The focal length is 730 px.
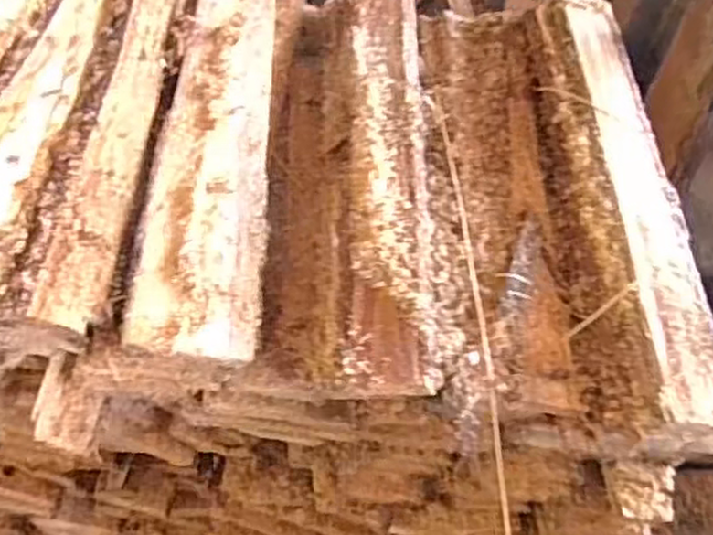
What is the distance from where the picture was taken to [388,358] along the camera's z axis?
1.680 feet

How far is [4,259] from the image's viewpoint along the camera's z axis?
51.8 centimetres

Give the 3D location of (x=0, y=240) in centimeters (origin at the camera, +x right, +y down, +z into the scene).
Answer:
(-25.9, -1.9, 52.3)

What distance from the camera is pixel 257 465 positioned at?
693 millimetres

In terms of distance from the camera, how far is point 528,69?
77.5 cm

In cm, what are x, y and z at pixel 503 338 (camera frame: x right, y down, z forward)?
(11.2, 5.5, 55.6)

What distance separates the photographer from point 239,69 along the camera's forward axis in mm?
709

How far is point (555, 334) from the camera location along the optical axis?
570 millimetres

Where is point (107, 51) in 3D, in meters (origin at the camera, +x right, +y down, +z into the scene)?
(-0.230, -0.199, 0.667)

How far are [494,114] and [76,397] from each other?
465 mm

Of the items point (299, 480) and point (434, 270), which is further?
point (299, 480)

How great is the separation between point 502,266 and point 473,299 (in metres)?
0.04

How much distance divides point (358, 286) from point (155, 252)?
15.9cm

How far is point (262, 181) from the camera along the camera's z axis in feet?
2.07

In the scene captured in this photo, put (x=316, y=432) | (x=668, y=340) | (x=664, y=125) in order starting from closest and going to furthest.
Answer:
(x=668, y=340) → (x=316, y=432) → (x=664, y=125)

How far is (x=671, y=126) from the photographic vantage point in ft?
4.06

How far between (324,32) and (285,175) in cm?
22.1

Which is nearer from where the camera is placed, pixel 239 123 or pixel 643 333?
pixel 643 333

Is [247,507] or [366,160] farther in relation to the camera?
[247,507]

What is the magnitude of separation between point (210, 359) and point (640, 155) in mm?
422

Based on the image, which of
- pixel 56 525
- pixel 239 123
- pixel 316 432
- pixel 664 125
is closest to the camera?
pixel 316 432

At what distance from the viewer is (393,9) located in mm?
792

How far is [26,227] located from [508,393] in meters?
0.38
